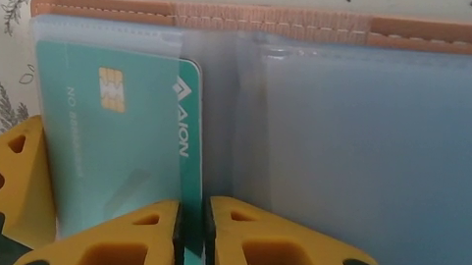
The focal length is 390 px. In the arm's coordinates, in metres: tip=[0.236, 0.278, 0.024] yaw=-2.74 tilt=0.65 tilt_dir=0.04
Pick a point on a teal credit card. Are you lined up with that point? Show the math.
Teal credit card: at (123, 136)
Going straight down, the gripper lands at: (194, 217)
Error right in the image ~ -0.020 m
Error up in the image ~ 0.017 m
Image right, in the arm's axes = (cos(yaw), sin(yaw)) = (cos(-2.74), sin(-2.74)) = (-0.920, -0.391)
Image up, in the arm's axes = (-sin(yaw), cos(yaw)) = (0.391, -0.920)
Move = error right * image right + error up * image up = -0.020 * (-0.920, -0.391) + 0.017 * (0.391, -0.920) = (0.025, -0.008) m
New position = tip + move = (0.236, 0.278) + (0.025, -0.008) = (0.261, 0.270) m
Length of the move = sqrt(0.025**2 + (-0.008)**2) = 0.026 m
Lined up (within 0.02 m)? 0.026 >= 0.02, so no
